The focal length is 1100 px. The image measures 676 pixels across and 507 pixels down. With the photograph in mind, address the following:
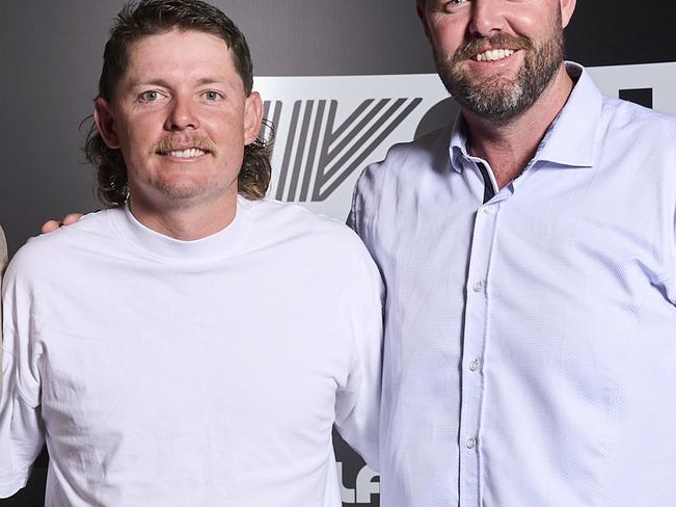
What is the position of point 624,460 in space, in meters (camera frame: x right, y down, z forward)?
(0.39, 0.28, 1.57)

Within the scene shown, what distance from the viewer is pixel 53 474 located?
1622mm

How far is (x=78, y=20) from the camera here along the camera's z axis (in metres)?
2.93

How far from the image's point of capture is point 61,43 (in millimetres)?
2922

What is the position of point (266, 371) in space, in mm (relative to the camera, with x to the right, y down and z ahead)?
(-105, 172, 1617)

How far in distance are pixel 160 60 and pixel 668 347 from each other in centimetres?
85

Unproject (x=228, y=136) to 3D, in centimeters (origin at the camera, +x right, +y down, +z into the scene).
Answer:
(-17, -18, 168)

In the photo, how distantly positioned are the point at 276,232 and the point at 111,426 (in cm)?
41

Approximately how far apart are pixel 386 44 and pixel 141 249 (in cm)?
155

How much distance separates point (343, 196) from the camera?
310cm

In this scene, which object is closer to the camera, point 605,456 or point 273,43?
point 605,456

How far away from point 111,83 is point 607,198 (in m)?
0.78

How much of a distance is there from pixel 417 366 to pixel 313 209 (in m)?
1.45

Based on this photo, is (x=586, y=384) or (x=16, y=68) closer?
(x=586, y=384)

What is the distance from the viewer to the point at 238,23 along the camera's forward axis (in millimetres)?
3004

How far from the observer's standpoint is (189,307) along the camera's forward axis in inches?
64.0

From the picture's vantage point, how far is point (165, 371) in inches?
62.3

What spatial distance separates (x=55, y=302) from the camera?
1.63 m

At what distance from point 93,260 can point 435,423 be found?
1.87 ft

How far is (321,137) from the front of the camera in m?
3.06

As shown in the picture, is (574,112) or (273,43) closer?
(574,112)
